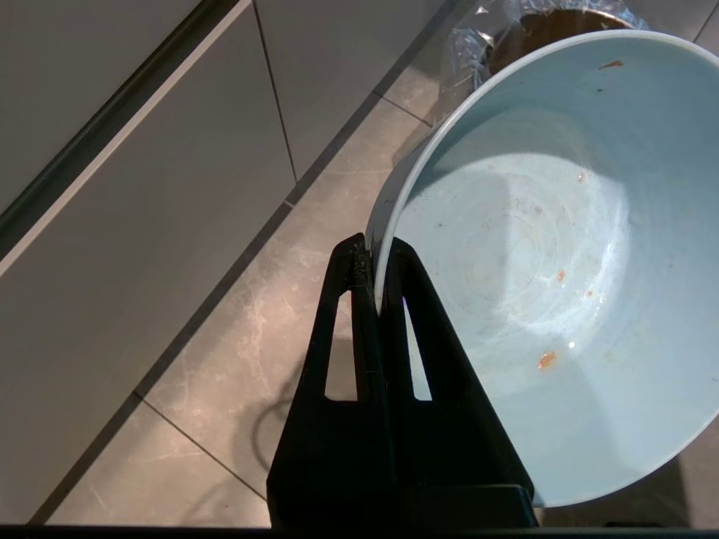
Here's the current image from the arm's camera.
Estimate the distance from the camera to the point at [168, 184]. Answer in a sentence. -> The distance from the camera to the point at [168, 184] comes out to 38.0 cm.
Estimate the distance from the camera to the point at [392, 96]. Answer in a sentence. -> The distance from the camera to the point at [392, 96] comes out to 79.4 cm.
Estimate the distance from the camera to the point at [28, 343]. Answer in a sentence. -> The distance from the camera to the point at [28, 343] comes out to 33.3 cm.
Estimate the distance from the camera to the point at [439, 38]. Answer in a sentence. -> The distance from the camera to the point at [439, 38] comes out to 81.5 cm.
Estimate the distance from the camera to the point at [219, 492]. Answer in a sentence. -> The distance from the camera to the point at [219, 492] comes out to 62.2 cm.
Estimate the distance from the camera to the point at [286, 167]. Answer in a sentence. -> The distance from the camera to the point at [286, 167] comes out to 57.6 cm.
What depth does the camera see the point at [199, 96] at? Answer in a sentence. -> The distance from the camera to the point at [199, 96] is 35.2 cm.
